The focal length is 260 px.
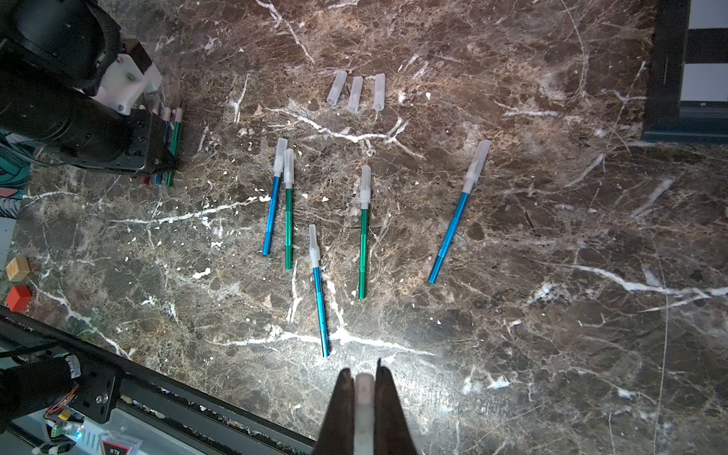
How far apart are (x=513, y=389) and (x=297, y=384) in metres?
0.227

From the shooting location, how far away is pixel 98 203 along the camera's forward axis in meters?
0.431

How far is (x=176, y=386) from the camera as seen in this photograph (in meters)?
0.346

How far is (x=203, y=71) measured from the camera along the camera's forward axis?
0.398 metres

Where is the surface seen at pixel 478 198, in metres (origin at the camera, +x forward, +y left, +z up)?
(0.266, -0.124, 0.034)

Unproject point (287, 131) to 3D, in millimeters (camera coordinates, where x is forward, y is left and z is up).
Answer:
(342, 98, 129)

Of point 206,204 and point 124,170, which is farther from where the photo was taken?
point 206,204

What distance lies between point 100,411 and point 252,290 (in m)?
0.288

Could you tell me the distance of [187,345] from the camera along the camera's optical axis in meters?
0.348

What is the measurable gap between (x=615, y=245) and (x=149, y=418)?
0.582m

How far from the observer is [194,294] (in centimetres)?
35.4

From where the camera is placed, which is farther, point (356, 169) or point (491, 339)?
point (356, 169)

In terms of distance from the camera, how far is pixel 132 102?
29.6cm

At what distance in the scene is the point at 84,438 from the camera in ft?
1.225

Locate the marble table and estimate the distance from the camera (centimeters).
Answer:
(552,315), 23.7 centimeters

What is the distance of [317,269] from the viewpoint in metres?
0.299

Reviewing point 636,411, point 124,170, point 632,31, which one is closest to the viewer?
point 636,411

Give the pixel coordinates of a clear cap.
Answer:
(363, 397)
